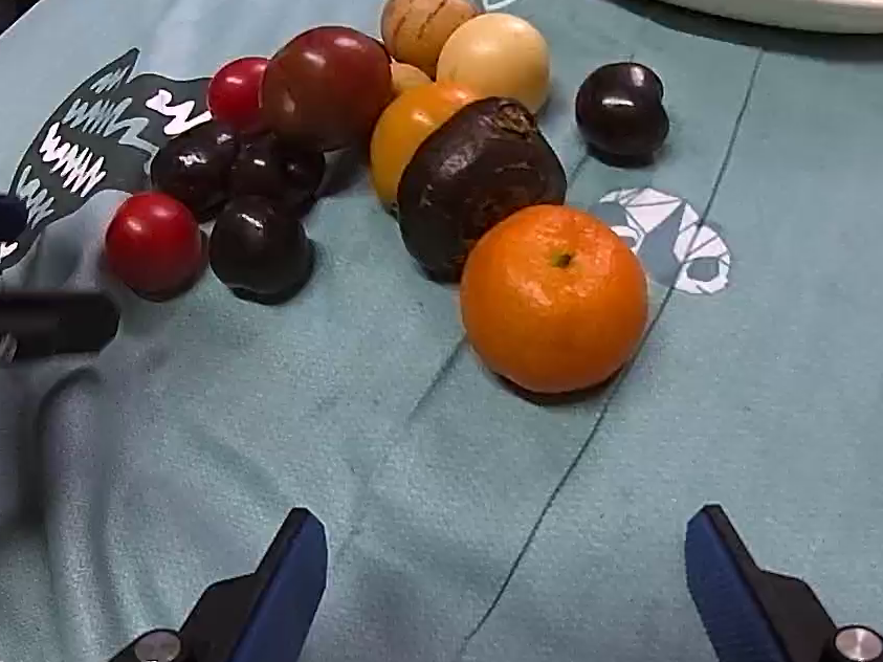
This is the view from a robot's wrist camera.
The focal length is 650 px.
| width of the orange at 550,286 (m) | 0.042 |
